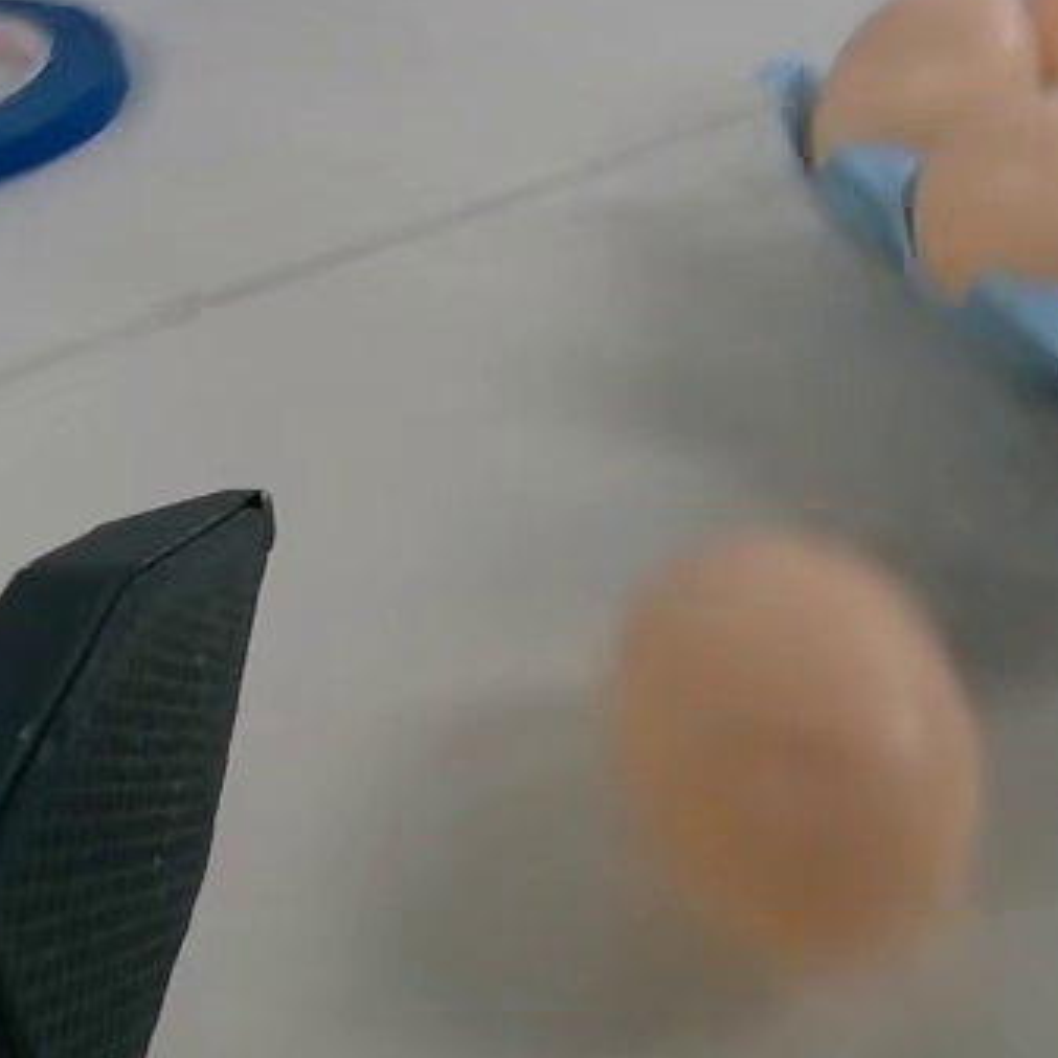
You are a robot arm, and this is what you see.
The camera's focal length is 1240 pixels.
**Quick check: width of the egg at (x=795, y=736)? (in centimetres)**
I'd estimate 3.6 centimetres.

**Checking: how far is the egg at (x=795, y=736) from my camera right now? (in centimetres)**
It's about 11.3 centimetres away.

